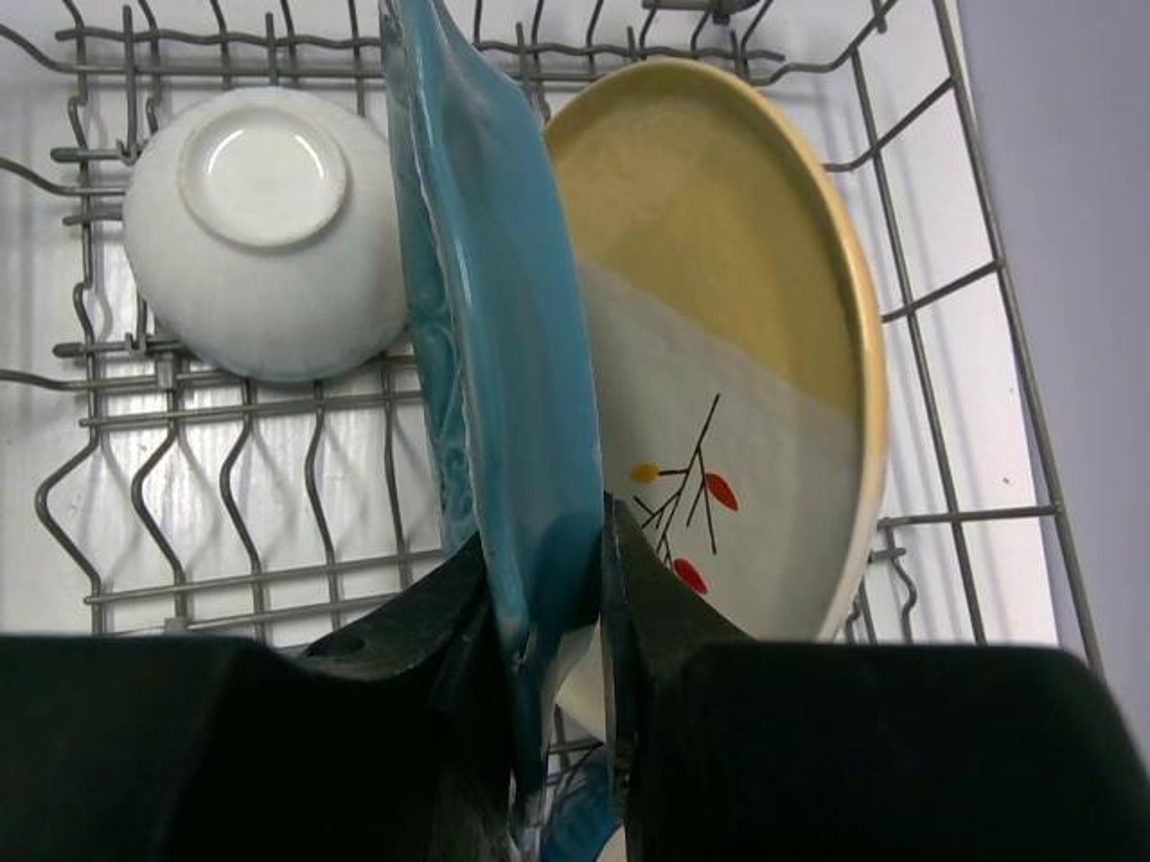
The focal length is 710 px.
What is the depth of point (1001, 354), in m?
0.390
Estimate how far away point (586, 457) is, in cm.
12.0
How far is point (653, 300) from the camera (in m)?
0.206
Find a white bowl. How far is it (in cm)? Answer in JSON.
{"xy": [261, 223], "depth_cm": 24.0}
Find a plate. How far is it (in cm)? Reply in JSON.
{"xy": [732, 309], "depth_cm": 17.9}
